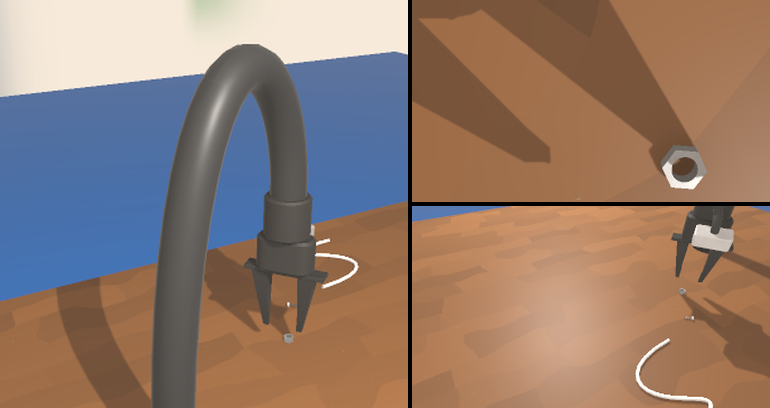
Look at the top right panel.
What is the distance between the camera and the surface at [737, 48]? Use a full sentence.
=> The surface at [737, 48] is at a depth of 131 mm.
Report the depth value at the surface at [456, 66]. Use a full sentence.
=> The camera sees the surface at [456, 66] at a depth of 140 mm.
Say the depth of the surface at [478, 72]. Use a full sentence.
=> In this image, the depth of the surface at [478, 72] is roughly 139 mm.
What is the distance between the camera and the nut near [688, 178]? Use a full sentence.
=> The nut near [688, 178] appears at a camera distance of 135 mm.
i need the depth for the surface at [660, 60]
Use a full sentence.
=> The z-distance from the camera to the surface at [660, 60] is 134 mm.
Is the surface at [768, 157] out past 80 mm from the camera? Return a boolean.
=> true
